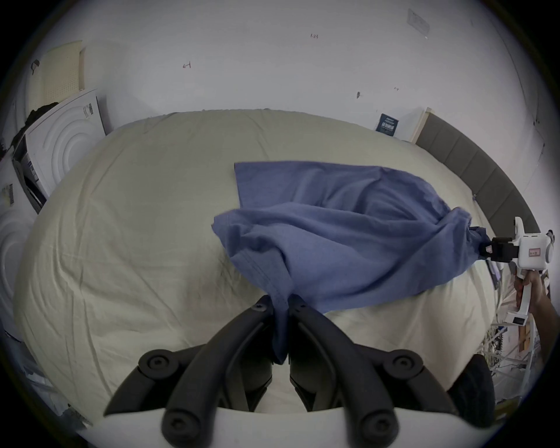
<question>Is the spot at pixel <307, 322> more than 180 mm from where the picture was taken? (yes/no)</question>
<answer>No.</answer>
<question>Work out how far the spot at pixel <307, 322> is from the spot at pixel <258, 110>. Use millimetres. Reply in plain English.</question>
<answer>About 866 mm, straight-line.</answer>
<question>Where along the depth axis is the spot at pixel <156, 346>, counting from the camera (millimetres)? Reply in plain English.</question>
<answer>112 mm.</answer>
